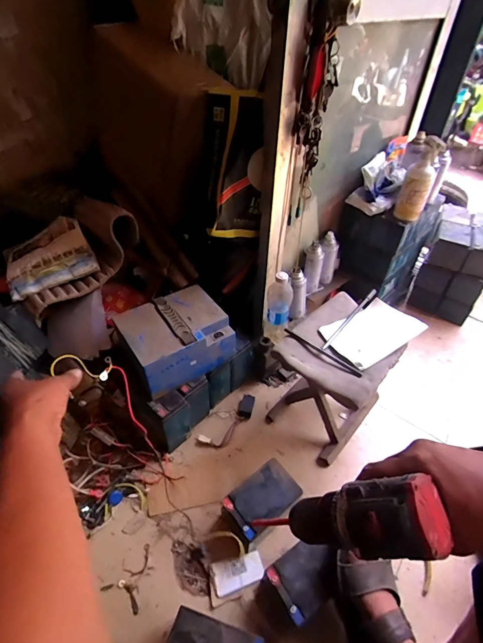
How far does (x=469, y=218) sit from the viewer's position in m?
1.34

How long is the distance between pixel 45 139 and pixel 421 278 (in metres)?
1.39

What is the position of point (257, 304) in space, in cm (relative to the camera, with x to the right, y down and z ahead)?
(4.7, -4.9, 100.8)

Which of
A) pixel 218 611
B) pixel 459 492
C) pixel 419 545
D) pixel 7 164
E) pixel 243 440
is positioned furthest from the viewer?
pixel 7 164

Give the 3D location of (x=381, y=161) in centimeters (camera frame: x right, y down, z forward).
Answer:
(43.3, -49.5, 107.0)

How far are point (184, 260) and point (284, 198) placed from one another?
31.6 cm

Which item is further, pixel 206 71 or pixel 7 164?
pixel 7 164

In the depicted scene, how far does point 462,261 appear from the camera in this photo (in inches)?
47.12

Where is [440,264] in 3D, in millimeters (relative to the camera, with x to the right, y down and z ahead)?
(710, -205, 1228)

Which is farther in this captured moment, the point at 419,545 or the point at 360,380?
the point at 360,380

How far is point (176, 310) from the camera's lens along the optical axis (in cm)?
85.5

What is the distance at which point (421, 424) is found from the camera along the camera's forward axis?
1.00m

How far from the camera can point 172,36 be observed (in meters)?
0.83

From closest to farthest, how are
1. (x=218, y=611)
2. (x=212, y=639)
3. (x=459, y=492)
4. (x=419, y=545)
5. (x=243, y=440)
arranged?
(x=419, y=545), (x=459, y=492), (x=212, y=639), (x=218, y=611), (x=243, y=440)

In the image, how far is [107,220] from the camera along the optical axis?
85.5 centimetres

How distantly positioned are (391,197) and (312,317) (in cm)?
52.7

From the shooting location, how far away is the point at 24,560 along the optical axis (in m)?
0.25

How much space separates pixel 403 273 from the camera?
1.30 m

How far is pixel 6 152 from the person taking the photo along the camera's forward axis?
108.4cm

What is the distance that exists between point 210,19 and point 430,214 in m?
0.88

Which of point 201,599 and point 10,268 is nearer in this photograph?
point 201,599

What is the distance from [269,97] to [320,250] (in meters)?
0.47

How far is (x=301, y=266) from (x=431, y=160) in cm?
45.0
